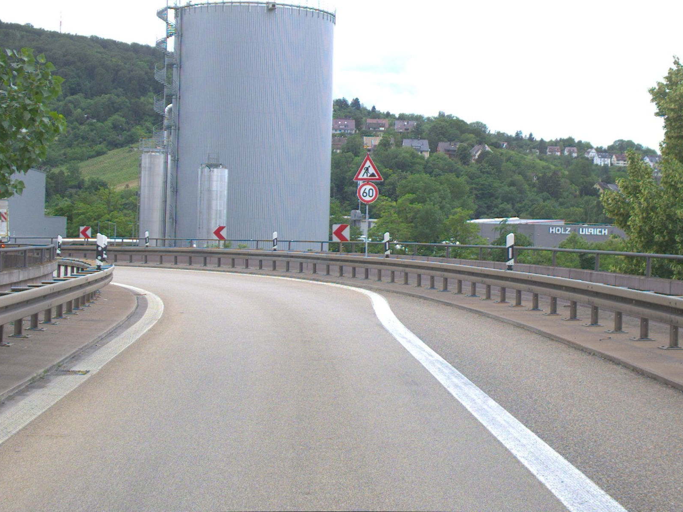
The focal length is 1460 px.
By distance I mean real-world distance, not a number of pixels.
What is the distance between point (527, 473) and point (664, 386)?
5.29 meters

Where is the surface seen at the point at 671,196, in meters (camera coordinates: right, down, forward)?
(6.98, -1.26, 31.01)

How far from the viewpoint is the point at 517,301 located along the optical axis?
27543 mm

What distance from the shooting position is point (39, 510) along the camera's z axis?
7.81 meters

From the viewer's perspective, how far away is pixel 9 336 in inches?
661

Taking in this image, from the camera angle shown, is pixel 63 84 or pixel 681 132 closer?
pixel 63 84

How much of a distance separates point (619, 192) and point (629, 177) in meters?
0.46

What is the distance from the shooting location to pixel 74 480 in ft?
28.6

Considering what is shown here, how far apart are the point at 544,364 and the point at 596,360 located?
81 centimetres

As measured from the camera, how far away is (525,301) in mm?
28630

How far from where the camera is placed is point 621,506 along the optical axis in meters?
8.26

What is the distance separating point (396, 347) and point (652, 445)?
27.9 ft

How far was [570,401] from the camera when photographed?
1304 cm

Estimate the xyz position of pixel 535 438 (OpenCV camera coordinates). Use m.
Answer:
(1.42, 1.33, 10.74)

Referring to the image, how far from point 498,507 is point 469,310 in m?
18.9

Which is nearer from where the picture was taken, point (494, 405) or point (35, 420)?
point (35, 420)

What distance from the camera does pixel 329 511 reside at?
7.86 m

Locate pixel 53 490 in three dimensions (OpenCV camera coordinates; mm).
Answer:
(-1646, 1331, 8339)

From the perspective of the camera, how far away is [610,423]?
1159 cm

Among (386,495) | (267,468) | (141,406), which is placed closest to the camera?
(386,495)

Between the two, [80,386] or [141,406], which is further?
[80,386]

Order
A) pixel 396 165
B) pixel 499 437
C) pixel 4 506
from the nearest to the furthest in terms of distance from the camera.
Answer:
1. pixel 4 506
2. pixel 499 437
3. pixel 396 165

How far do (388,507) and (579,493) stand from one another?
1.21 metres
